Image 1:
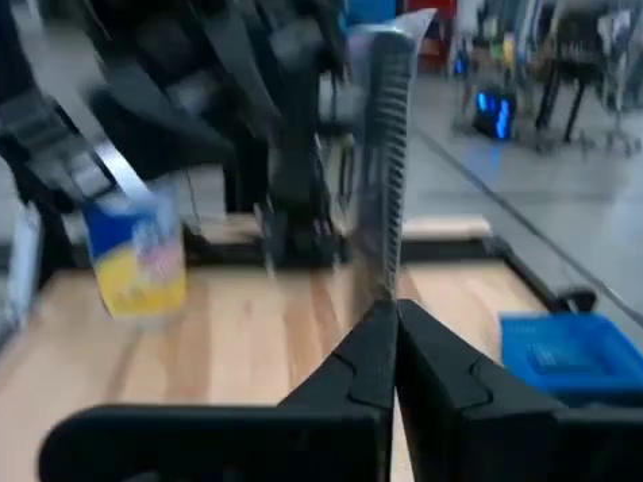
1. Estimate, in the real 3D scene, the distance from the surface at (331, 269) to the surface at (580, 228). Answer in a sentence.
A straight line from the surface at (331, 269) to the surface at (580, 228) would be 2848 mm long.
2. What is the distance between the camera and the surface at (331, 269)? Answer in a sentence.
The photo places the surface at (331, 269) at a depth of 716 mm.
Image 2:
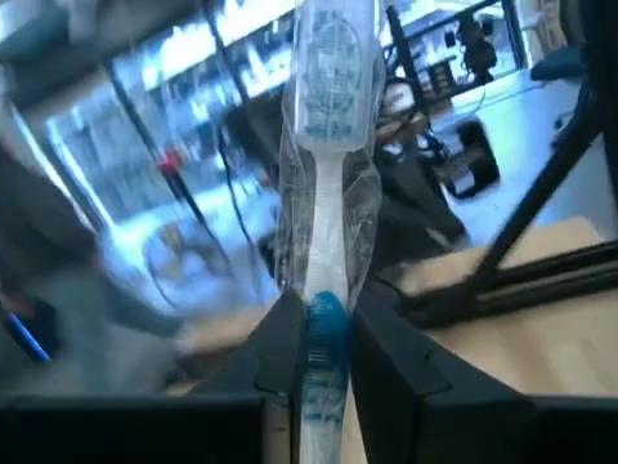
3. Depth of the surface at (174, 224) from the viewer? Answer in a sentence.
The distance from the camera to the surface at (174, 224) comes out to 3396 mm.
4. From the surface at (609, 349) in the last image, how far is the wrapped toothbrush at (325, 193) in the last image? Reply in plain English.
Straight-line distance, the surface at (609, 349) in the last image to the wrapped toothbrush at (325, 193) in the last image: 490 mm.
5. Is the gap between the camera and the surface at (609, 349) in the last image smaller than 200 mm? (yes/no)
no
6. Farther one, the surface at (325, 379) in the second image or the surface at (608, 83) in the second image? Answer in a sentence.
Between the surface at (325, 379) in the second image and the surface at (608, 83) in the second image, the more distant from the lens is the surface at (608, 83) in the second image.
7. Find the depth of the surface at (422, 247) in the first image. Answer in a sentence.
From where the picture was taken, the surface at (422, 247) in the first image is about 771 mm away.
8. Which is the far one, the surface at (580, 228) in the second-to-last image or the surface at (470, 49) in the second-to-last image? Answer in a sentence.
For the surface at (580, 228) in the second-to-last image versus the surface at (470, 49) in the second-to-last image, the deeper object is the surface at (470, 49) in the second-to-last image.
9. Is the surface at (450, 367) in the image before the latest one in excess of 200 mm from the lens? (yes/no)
no
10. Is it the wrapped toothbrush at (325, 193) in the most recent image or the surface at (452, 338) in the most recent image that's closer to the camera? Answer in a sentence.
Of the two, the wrapped toothbrush at (325, 193) in the most recent image and the surface at (452, 338) in the most recent image, the one nearest the camera is the wrapped toothbrush at (325, 193) in the most recent image.
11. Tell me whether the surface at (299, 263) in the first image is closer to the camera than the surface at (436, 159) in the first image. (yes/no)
yes
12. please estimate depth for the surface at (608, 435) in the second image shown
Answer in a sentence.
The surface at (608, 435) in the second image shown lies at roughly 36 mm from the camera.
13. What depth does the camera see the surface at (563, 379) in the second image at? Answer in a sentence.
The scene depth at the surface at (563, 379) in the second image is 445 mm.
